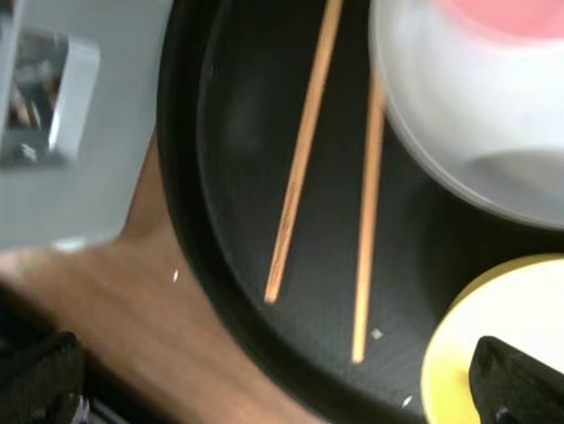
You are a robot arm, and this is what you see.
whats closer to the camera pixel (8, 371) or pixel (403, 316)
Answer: pixel (8, 371)
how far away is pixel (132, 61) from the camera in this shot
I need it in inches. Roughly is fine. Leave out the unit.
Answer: 8
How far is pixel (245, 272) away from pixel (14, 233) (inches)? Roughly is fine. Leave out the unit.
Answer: 5
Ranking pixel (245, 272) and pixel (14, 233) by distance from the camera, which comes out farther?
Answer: pixel (245, 272)
